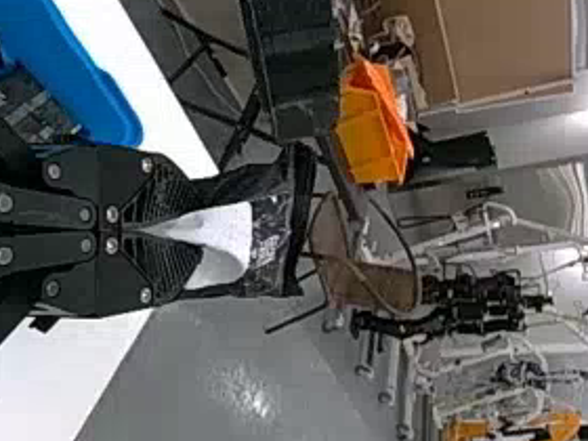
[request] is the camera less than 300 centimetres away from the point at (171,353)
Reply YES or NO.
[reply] YES
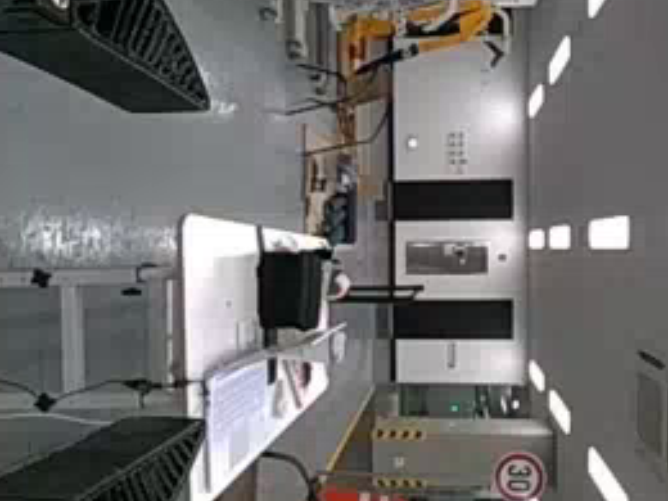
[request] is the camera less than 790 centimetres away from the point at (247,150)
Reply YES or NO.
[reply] YES
